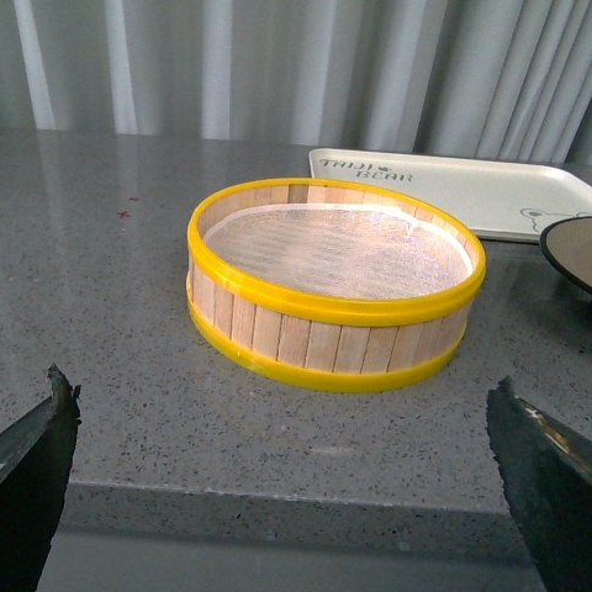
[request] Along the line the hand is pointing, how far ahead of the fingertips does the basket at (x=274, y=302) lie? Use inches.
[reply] 6.9
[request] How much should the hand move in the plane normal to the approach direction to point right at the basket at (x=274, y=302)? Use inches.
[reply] right by 0.6; down by 3.0
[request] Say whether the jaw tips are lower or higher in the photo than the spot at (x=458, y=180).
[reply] Lower
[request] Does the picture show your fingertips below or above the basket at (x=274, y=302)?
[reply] Below
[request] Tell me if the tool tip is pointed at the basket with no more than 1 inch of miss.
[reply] No
